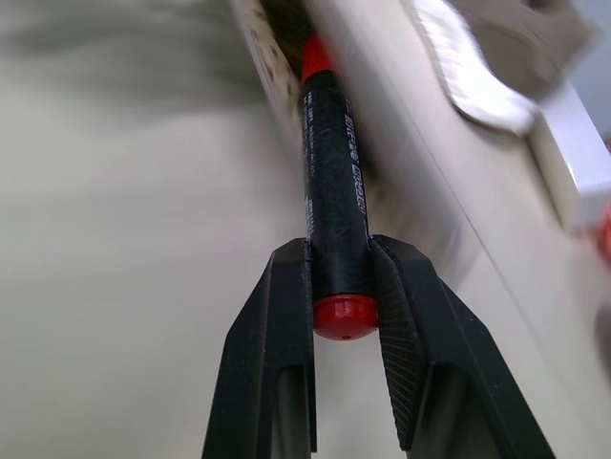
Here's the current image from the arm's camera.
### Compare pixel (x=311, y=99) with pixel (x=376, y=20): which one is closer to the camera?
Pixel (x=311, y=99).

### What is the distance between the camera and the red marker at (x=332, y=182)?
4.2 inches.

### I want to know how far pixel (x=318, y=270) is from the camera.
3.6 inches.

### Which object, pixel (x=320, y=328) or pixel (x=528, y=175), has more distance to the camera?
Pixel (x=528, y=175).

